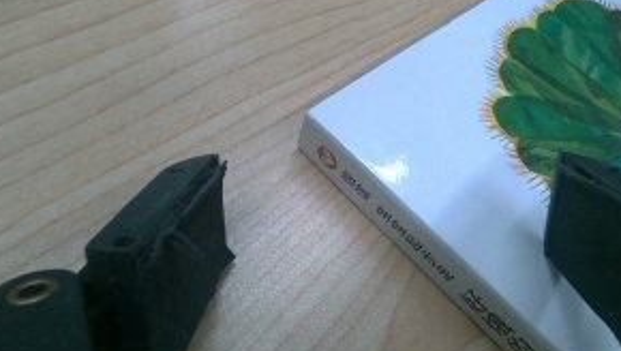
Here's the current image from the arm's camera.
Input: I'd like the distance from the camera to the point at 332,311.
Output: about 4.1 inches
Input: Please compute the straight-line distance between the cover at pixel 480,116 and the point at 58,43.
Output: about 4.5 inches
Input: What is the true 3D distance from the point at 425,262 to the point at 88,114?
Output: about 3.5 inches
